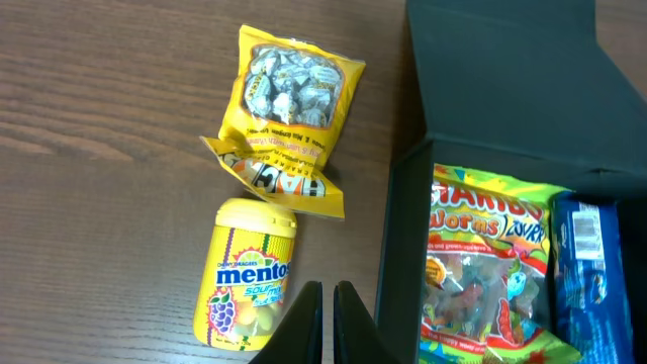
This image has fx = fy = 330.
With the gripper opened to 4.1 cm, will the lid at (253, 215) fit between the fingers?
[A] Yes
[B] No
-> [A]
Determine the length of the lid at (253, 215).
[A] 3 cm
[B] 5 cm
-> [B]
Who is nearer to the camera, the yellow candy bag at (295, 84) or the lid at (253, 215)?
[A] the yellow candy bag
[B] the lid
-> [B]
